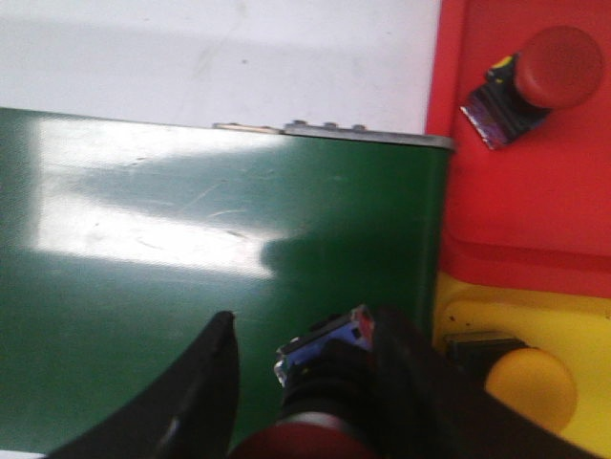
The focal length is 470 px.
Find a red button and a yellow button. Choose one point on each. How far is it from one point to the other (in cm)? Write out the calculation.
Red button: pixel (558, 67), depth ~ 20.7 cm
Yellow button: pixel (529, 380), depth ~ 19.7 cm
Difference across the image ~ 13.4 cm
Depth difference = 20.7 - 19.7 = 1.0 cm
Total distance = sqrt(difference across the image**2 + depth difference**2) = sqrt(13.4**2 + 1.0**2) = 13.4 cm
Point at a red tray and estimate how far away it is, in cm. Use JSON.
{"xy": [529, 203], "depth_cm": 27.9}
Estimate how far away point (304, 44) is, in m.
0.29
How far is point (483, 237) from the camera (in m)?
0.28
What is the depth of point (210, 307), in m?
0.21
